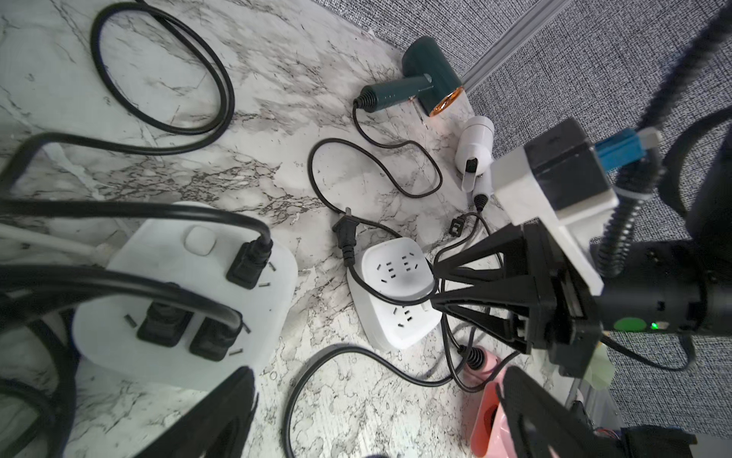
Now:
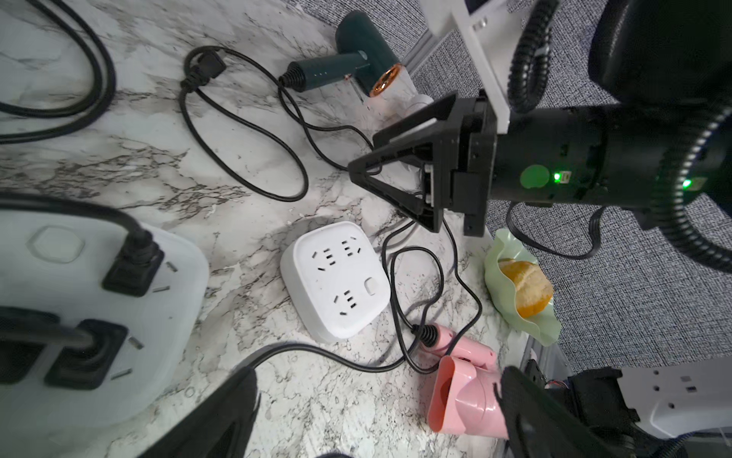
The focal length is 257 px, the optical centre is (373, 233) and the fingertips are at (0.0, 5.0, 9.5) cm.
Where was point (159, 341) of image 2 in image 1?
[261, 328]
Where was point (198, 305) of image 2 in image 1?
[289, 301]
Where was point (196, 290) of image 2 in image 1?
[288, 289]
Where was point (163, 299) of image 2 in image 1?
[266, 293]
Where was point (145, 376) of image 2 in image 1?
[249, 357]
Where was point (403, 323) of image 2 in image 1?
[451, 342]
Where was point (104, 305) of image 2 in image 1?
[226, 293]
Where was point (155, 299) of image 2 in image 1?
[260, 293]
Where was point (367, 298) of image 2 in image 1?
[421, 313]
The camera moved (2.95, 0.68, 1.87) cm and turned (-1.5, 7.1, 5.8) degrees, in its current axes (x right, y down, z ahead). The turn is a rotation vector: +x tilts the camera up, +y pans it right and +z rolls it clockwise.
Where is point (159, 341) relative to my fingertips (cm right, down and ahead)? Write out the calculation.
In image 1: (261, 328)
Lens distortion: small
Corrected for the turn = (261, 328) rotated by (1.5, -7.1, -5.8) degrees = (233, 339)
Disparity in x = 233 - 159 = 74 px
Pixels from centre = 233 - 373 = -140 px
Depth = (focal length * move right - pixels from centre * move ahead) / disparity = (257 * 2.95 - (-140) * 1.87) / 74 = (758.15 - (-261.8)) / 74 = 1019.95 / 74 = 13.8 cm
Right of the camera ~ -11.6 cm
Down from the camera ~ 5.4 cm
From the fingertips = (right, down, depth) - fingertips = (-11.6, 5.4, 13.8) - (0.0, 5.0, 9.5) = (-11.6, 0.4, 4.3) cm
Would closing now pinch that exact spot? no
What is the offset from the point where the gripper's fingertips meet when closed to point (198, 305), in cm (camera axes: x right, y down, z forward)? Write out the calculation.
In image 1: (289, 301)
Lens distortion: small
Corrected for the turn = (289, 301) rotated by (1.5, -7.1, -5.8) degrees = (260, 307)
Disparity in x = 260 - 198 = 62 px
Pixels from centre = 260 - 373 = -113 px
Depth = (focal length * move right - pixels from centre * move ahead) / disparity = (257 * 2.95 - (-113) * 1.87) / 62 = (758.15 - (-211.31)) / 62 = 969.46 / 62 = 15.6 cm
Right of the camera ~ -10.7 cm
Down from the camera ~ 4.1 cm
From the fingertips = (right, down, depth) - fingertips = (-10.7, 4.1, 15.6) - (0.0, 5.0, 9.5) = (-10.7, -0.9, 6.1) cm
Would closing now pinch that exact spot? no
